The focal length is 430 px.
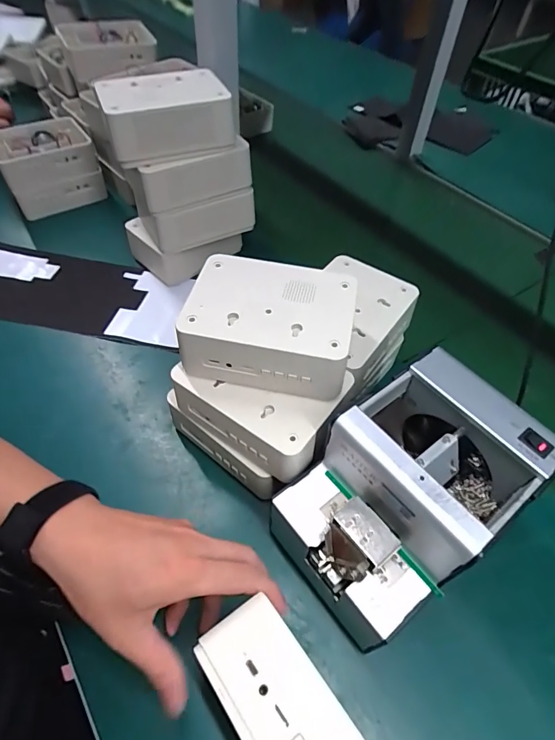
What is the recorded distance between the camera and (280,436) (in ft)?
1.12

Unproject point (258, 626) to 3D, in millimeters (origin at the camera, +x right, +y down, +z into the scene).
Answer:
(-12, 163, 272)

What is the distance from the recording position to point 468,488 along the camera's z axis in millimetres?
350

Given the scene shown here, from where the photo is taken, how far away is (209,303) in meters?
0.35

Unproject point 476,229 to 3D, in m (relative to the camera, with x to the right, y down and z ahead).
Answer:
(0.399, -0.281, 0.858)

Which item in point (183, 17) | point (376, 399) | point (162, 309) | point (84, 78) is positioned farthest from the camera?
point (183, 17)

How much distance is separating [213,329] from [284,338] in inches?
2.24

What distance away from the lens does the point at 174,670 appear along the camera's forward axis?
276 millimetres

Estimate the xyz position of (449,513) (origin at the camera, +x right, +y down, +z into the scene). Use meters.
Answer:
(0.110, 0.092, 0.274)

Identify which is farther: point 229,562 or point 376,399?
point 376,399

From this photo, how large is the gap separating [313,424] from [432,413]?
9.8 centimetres

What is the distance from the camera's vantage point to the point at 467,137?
3.544ft

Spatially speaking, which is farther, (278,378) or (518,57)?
(518,57)

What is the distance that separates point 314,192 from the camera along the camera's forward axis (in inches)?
30.68

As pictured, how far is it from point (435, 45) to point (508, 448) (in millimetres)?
713

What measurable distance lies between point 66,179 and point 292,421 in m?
0.61

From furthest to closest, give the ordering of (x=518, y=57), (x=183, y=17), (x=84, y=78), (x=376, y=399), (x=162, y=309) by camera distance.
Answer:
(x=518, y=57) → (x=183, y=17) → (x=84, y=78) → (x=162, y=309) → (x=376, y=399)

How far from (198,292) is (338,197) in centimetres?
52.3

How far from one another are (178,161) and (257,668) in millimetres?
497

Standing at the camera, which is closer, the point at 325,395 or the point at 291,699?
the point at 291,699

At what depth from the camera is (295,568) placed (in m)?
0.38

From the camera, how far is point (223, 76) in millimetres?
559

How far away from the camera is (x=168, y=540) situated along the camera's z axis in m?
0.29
